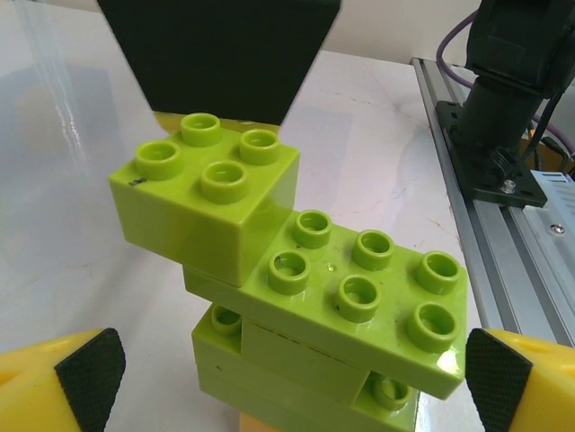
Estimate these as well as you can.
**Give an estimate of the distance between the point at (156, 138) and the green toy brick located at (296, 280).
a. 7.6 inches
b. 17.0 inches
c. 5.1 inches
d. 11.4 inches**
d

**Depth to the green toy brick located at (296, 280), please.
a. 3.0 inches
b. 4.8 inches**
a

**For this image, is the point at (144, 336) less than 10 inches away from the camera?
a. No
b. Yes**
b

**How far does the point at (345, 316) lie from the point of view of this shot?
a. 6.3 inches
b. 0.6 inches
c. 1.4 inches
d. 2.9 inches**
d

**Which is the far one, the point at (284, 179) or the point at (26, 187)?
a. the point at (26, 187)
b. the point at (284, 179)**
a

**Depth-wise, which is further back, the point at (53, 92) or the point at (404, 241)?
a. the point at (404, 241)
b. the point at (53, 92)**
b

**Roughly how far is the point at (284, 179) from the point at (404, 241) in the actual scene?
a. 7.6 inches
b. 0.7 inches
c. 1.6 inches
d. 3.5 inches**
a

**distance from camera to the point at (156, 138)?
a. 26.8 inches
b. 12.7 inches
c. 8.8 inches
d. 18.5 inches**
b

